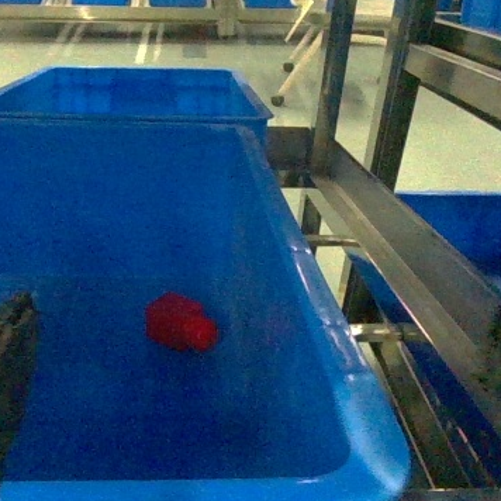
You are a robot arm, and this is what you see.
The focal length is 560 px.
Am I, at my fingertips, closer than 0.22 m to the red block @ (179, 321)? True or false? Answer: False
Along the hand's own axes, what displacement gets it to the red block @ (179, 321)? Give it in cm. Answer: Shift 4 cm left, 26 cm down and 27 cm forward.
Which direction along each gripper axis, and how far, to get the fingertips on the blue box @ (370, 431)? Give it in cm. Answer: The fingertips will meet the blue box @ (370, 431) after a gripper-frame move of 4 cm right, 7 cm down and 3 cm forward.
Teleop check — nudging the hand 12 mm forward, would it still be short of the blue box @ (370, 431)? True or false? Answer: True
